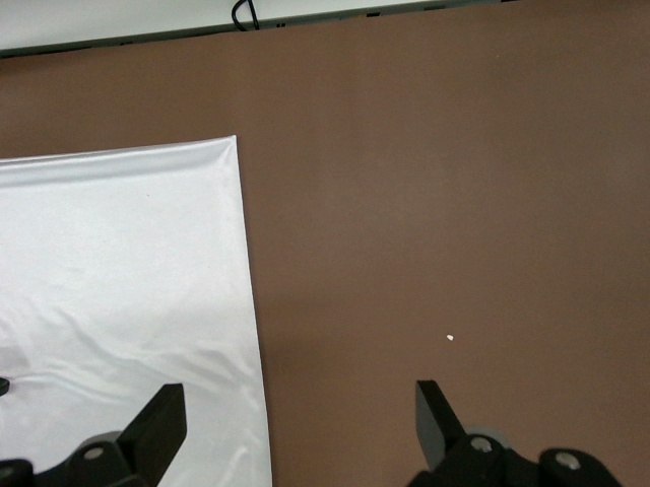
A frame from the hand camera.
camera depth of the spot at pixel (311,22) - 63.0 centimetres
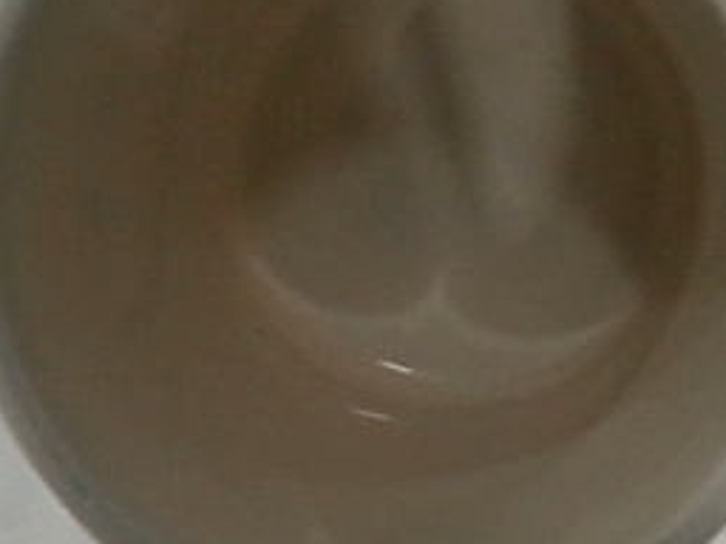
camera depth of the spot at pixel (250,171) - 19.4 centimetres
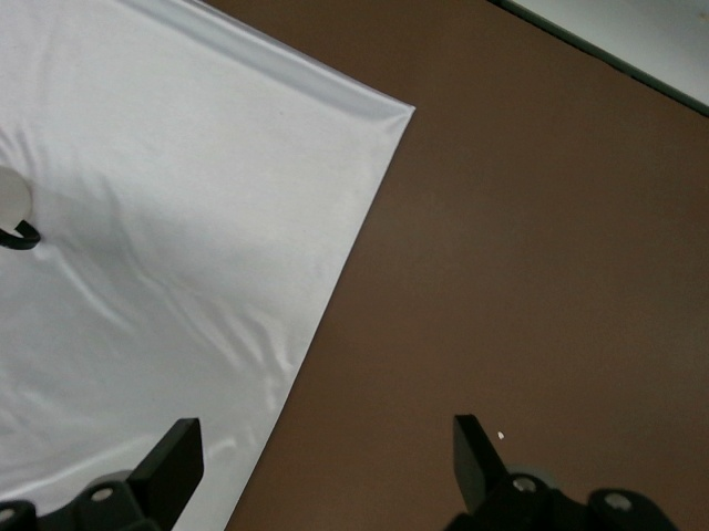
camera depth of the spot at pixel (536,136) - 57.1 centimetres
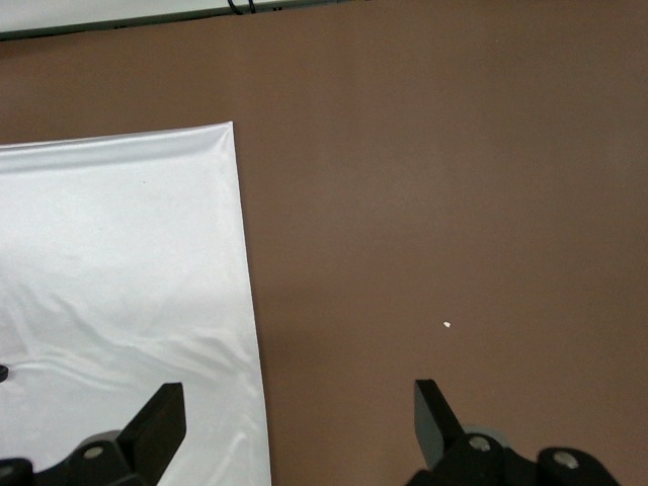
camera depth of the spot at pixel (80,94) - 61.1 centimetres
